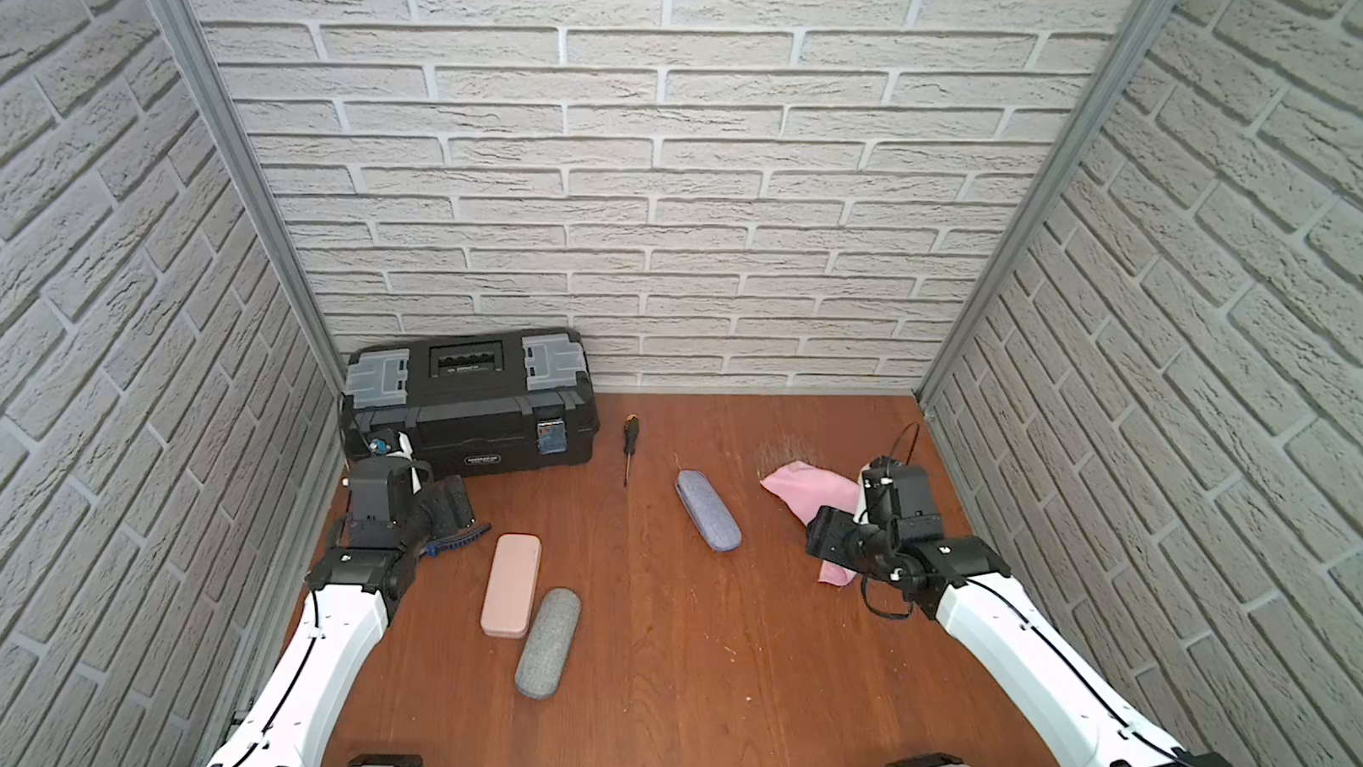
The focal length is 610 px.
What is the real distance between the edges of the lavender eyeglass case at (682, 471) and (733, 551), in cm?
16.3
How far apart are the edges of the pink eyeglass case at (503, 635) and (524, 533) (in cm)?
16.8
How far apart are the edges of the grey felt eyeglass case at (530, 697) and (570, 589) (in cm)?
16.3
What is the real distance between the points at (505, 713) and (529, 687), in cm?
5.2
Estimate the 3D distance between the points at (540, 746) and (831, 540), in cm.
46.7
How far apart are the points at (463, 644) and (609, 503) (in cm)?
33.2
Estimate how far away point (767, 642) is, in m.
0.909
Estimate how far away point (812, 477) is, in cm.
105.1
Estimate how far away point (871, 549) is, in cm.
68.5
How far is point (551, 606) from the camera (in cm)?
90.6
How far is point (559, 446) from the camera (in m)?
1.031
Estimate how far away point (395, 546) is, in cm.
62.7
